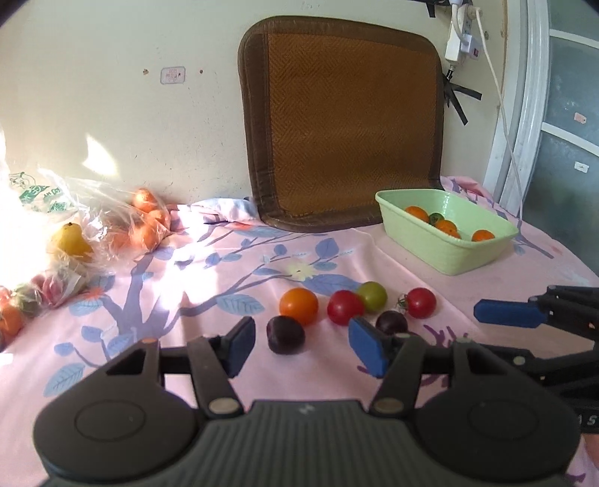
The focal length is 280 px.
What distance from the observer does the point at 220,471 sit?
0.120 ft

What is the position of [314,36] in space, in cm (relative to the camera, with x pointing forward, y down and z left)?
(29.8, -30.8, -1.2)

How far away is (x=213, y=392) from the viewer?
62mm

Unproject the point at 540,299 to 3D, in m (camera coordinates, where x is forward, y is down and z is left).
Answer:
(0.146, 0.030, -0.168)

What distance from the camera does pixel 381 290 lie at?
0.228m

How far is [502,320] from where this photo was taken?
0.159 m

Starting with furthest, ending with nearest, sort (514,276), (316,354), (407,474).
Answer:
(514,276) → (316,354) → (407,474)

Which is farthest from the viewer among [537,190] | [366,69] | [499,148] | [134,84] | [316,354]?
[499,148]

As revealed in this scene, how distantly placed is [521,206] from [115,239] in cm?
80.7

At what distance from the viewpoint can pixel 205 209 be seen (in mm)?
366

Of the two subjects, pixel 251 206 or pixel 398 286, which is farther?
pixel 251 206

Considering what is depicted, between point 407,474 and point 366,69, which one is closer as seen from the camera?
point 407,474

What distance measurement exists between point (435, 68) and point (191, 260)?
20.18 inches

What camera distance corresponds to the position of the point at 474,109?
0.493m

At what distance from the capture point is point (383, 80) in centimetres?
37.0

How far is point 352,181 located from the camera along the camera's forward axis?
0.448 metres

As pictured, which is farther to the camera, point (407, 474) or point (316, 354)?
point (316, 354)

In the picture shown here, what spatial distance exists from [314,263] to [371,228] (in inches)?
4.87

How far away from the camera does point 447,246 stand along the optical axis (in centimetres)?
26.4

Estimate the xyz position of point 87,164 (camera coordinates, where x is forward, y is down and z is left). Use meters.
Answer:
(0.279, -0.127, 0.299)

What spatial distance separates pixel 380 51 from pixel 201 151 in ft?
1.036

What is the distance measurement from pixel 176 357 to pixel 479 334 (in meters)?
0.239

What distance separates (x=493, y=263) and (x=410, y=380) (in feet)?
1.106
